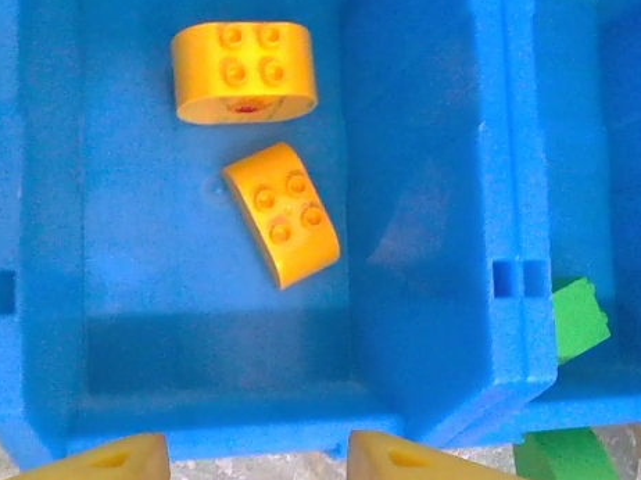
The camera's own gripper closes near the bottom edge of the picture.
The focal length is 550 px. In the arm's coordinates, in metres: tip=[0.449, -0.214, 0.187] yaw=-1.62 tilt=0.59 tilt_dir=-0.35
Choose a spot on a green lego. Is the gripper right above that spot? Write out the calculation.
Green lego: at (582, 323)
Where the gripper would land: (186, 374)
Offset right in the picture: about 0.182 m
Offset up in the picture: about 0.023 m
Picture right, in the arm's axes = (cos(yaw), sin(yaw)) = (cos(-1.62), sin(-1.62)) = (-0.049, -0.999)
Picture up, in the arm's axes = (-sin(yaw), cos(yaw)) = (0.999, -0.049)
Move = offset right * picture right + offset up * picture up = 0.182 * (-0.049, -0.999) + 0.023 * (0.999, -0.049) = (0.014, -0.183) m
Target = tip + move = (0.449, -0.214) + (0.014, -0.183) = (0.463, -0.397) m
Distance to move = sqrt(0.014^2 + (-0.183)^2) = 0.184 m
Lined up (within 0.02 m)? 0.184 >= 0.02, so no
